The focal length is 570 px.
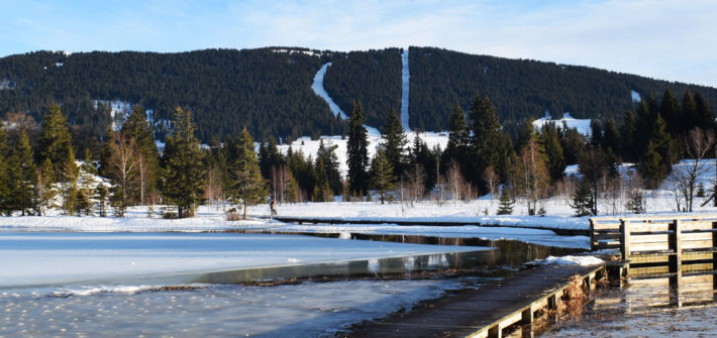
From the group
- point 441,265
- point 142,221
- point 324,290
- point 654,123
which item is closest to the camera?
point 324,290

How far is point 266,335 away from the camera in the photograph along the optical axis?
30.0 feet

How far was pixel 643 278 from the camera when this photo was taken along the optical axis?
1694 centimetres

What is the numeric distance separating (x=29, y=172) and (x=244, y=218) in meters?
23.6

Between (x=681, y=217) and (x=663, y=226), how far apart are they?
92cm

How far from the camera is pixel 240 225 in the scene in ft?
158

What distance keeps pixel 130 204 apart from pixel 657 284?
60.1m

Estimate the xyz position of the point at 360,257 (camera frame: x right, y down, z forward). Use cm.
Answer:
(6, 327, 2102)

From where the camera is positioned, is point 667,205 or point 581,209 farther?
point 667,205

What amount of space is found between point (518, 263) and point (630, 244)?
445 centimetres

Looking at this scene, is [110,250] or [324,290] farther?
[110,250]

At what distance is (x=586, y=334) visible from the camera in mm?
9266

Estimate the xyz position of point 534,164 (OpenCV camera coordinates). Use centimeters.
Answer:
(1521, -35, 4934)

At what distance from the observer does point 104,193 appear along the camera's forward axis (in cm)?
5734

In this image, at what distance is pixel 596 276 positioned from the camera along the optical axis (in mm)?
16312

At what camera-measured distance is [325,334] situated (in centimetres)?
911

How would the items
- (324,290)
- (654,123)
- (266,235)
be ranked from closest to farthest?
1. (324,290)
2. (266,235)
3. (654,123)

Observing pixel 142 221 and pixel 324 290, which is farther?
pixel 142 221

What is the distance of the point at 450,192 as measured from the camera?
3132 inches

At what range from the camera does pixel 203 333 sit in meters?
9.27

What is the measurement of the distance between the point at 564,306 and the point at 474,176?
68.6 m

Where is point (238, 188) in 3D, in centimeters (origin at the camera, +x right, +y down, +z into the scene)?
(-1254, 201, 5988)

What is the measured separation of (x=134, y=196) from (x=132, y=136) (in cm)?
1398
